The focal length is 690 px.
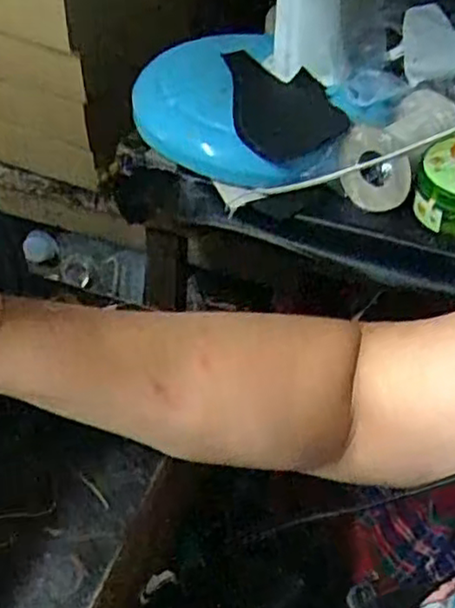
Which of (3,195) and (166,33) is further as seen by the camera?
(3,195)

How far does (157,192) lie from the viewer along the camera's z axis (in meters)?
0.749

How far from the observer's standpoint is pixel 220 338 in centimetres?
35.4

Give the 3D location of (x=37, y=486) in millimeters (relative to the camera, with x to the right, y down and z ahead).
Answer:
(-96, 93, 349)

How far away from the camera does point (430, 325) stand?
35.2cm

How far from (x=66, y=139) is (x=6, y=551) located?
794 mm

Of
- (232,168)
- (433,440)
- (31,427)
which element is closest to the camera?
(433,440)

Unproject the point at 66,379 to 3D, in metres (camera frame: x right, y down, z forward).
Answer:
(-0.072, 0.034, 0.310)

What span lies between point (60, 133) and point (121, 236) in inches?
6.72

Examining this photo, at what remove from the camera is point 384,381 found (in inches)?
13.64

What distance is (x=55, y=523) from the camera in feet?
1.104

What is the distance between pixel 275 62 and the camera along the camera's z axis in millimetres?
774

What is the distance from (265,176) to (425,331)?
15.13 inches

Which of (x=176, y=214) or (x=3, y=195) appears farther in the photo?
(x=3, y=195)

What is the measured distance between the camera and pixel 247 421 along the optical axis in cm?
33.9

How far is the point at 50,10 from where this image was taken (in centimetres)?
81.3

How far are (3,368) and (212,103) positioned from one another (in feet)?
1.658

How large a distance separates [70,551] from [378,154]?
48.9 centimetres

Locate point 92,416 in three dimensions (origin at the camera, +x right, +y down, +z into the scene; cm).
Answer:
(-6.5, 5.4, 33.1)

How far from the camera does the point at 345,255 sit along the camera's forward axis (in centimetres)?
69.0

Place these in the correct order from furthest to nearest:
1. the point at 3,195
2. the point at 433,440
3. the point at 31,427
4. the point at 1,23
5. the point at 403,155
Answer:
the point at 3,195
the point at 1,23
the point at 403,155
the point at 31,427
the point at 433,440
